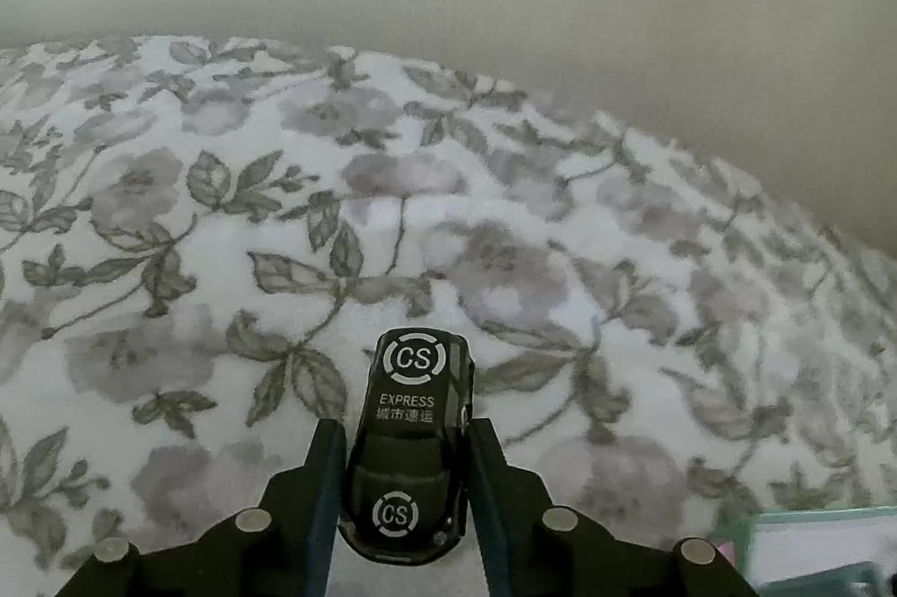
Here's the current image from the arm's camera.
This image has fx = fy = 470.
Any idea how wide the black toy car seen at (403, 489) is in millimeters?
about 27 millimeters
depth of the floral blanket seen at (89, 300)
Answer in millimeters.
about 195 millimeters
